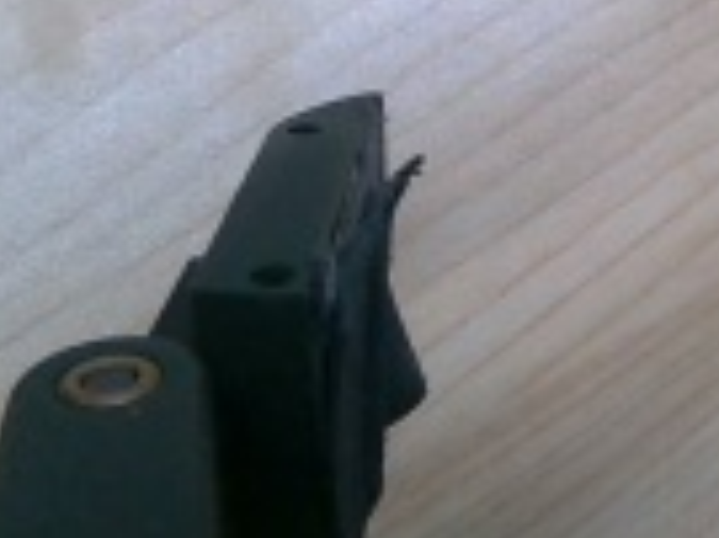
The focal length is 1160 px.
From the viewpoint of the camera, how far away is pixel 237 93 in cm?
13.1

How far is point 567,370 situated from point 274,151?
0.181 feet

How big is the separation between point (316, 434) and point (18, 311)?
0.055 meters

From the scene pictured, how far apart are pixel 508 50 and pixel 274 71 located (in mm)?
29

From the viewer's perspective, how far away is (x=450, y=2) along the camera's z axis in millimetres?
138

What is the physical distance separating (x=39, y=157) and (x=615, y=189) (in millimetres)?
66

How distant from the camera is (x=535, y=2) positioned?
0.459ft

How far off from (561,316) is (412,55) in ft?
0.116

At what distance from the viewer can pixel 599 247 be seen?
137 millimetres

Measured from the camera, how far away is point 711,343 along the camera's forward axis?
0.456 feet

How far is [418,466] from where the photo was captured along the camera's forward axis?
0.130 metres

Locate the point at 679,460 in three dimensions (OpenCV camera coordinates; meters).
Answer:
(0.038, 0.023, 0.136)

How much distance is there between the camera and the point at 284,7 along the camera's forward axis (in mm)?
133

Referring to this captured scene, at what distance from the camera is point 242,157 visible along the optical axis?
0.130 m

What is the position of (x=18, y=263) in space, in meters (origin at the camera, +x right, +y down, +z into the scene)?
(-0.035, -0.001, 0.124)

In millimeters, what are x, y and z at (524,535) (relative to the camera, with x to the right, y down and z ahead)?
(19, 30, 131)

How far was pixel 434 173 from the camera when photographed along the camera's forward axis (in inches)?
5.29
